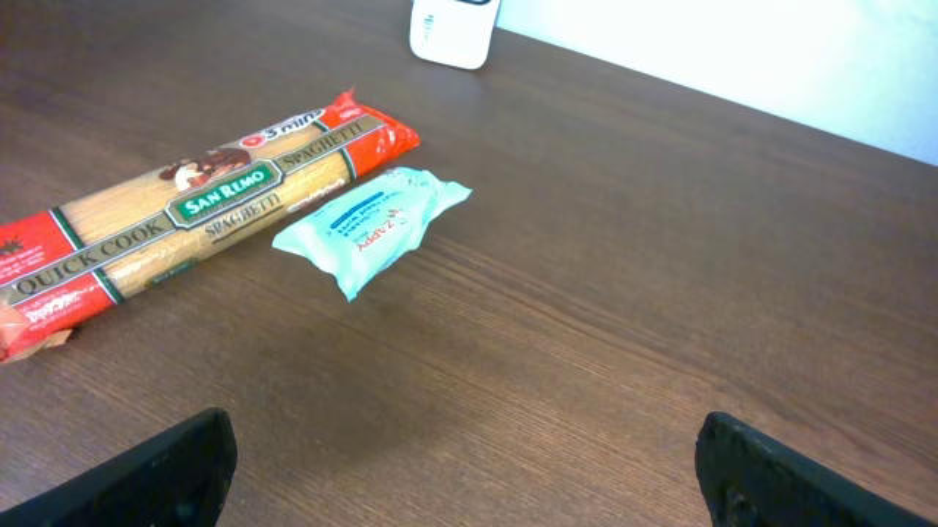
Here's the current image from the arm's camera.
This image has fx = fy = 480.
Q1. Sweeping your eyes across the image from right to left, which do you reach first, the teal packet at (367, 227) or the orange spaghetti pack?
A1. the teal packet

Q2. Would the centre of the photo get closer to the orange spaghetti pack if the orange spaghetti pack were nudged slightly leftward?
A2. no

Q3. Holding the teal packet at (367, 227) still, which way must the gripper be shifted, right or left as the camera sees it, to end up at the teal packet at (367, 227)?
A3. left

